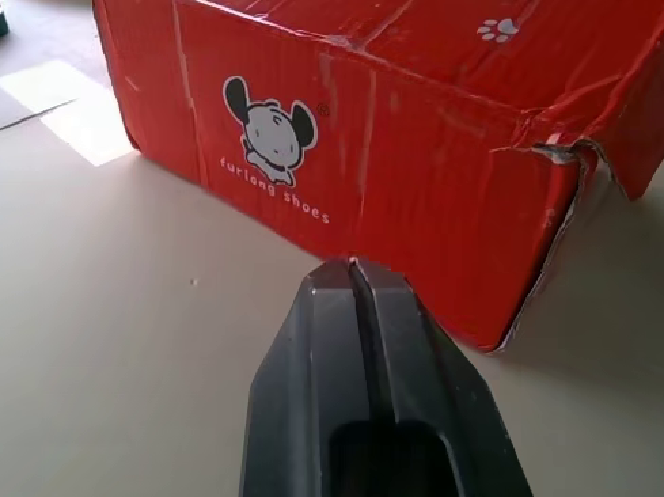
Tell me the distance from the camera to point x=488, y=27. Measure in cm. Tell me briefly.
Estimated at 15.2 cm.
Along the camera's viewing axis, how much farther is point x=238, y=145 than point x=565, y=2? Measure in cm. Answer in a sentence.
The gap is 4.9 cm.
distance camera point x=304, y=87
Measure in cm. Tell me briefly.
16.6 cm or so.
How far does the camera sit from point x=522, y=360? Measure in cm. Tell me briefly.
Maybe 17.5 cm.
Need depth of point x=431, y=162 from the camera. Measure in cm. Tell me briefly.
Close to 15.3 cm.
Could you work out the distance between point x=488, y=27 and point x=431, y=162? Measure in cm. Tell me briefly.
~4.1 cm
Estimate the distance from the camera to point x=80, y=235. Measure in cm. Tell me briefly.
Approximately 21.5 cm.
